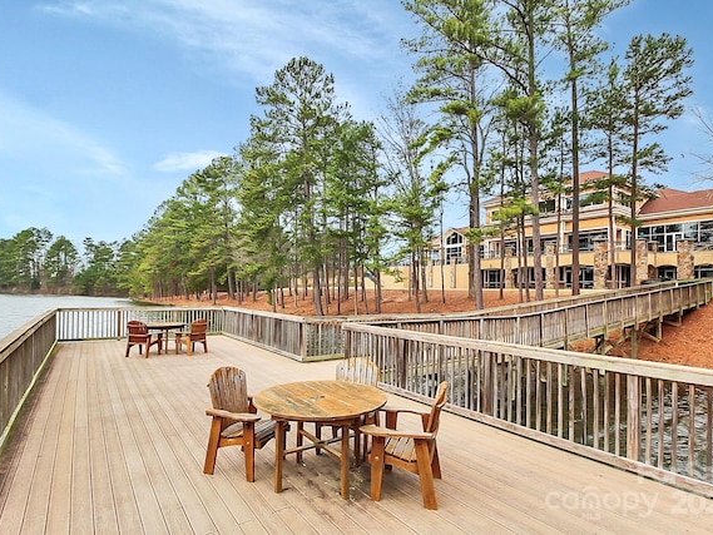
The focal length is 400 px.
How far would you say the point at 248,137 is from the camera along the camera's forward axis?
22.5 metres

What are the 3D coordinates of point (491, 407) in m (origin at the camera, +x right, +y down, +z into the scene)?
(1.42, 1.47, 4.16)

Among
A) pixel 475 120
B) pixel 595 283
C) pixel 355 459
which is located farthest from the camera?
pixel 595 283

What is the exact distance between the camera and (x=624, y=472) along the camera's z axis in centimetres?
295

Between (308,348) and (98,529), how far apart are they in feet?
18.2

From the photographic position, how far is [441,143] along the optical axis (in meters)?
15.5

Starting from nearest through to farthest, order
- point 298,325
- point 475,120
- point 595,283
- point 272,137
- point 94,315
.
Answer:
point 298,325
point 94,315
point 475,120
point 272,137
point 595,283

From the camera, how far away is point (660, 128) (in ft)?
53.3

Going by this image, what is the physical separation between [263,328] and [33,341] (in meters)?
4.34

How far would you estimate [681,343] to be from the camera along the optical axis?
1340 cm

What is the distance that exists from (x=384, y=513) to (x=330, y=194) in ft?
51.6

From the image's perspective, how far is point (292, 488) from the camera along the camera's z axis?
2.85 metres

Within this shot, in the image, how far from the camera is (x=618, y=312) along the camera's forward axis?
11.6 m

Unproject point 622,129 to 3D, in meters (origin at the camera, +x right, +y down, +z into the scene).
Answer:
(11.53, -5.98, 17.09)

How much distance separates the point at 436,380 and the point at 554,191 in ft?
43.6

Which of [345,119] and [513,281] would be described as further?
[513,281]

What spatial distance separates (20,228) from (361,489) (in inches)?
3205

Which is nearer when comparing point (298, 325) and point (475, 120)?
point (298, 325)

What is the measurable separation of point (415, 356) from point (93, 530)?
3655 mm

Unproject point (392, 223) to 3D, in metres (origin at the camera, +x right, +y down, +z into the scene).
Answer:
(1.56, -1.88, 17.11)

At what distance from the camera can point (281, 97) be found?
1834 centimetres

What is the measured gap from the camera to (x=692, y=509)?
244 cm

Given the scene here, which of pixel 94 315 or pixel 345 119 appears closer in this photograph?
pixel 94 315
